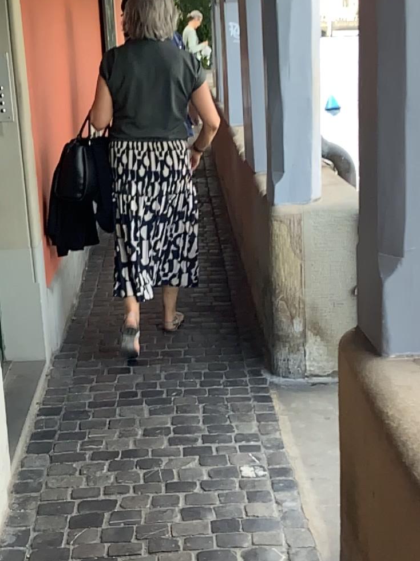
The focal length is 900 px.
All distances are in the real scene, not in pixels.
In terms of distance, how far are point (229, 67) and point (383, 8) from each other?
279 cm

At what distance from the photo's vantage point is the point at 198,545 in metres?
2.65

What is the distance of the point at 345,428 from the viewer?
76.4 inches

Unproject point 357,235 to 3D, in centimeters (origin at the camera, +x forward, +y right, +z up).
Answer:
(198, 33, 10)

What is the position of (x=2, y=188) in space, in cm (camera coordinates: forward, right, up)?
(376, -86, 38)

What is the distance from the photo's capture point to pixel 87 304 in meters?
4.61

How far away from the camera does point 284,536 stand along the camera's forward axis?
2.70 m

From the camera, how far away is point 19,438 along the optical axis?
337 centimetres

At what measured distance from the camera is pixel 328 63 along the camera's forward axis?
11.7 feet

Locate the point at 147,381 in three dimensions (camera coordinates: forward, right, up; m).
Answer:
(3.89, -0.27, -0.43)

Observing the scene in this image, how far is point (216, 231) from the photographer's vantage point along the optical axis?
4.46 m

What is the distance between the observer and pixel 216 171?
4.34 metres

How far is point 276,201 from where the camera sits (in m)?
3.92
